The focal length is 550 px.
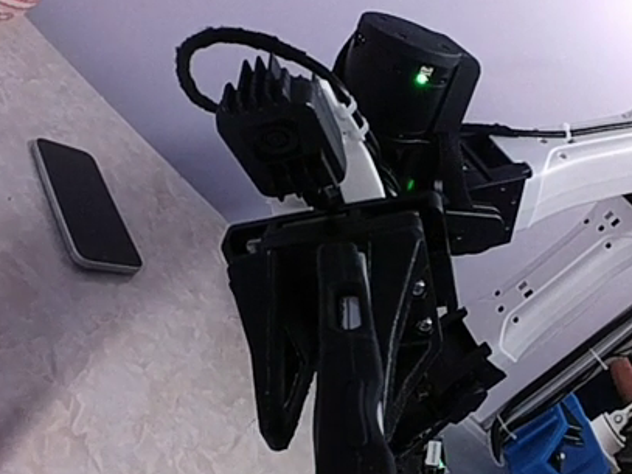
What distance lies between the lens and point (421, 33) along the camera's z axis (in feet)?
0.915

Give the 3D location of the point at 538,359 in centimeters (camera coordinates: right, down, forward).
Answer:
(32.9, 18.2, 75.5)

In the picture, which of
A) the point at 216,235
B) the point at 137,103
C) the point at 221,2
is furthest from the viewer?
the point at 137,103

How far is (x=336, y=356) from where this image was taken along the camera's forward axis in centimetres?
10.6

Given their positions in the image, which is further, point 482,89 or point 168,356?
point 482,89

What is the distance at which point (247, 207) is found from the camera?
2.370 feet

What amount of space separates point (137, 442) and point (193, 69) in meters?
0.494

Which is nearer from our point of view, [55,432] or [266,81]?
[266,81]

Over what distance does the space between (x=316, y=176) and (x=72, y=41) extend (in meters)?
0.642

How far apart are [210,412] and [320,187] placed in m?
0.252

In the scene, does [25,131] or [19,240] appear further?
[25,131]

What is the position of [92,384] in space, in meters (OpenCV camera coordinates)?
(-0.144, 0.094, 0.325)

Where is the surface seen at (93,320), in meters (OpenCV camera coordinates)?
(-0.159, 0.059, 0.367)

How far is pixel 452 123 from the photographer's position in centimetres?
29.4

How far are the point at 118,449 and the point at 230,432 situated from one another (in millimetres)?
107

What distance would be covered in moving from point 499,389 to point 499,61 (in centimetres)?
47.6

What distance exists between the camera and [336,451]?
81 mm

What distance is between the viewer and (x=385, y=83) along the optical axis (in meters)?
0.271

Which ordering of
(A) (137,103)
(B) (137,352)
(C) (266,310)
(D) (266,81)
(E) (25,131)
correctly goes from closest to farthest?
(D) (266,81)
(C) (266,310)
(B) (137,352)
(E) (25,131)
(A) (137,103)

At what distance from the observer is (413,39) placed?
264 millimetres

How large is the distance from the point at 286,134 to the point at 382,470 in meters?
0.129

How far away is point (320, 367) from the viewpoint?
0.346 feet

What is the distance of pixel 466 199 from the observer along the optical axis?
307mm
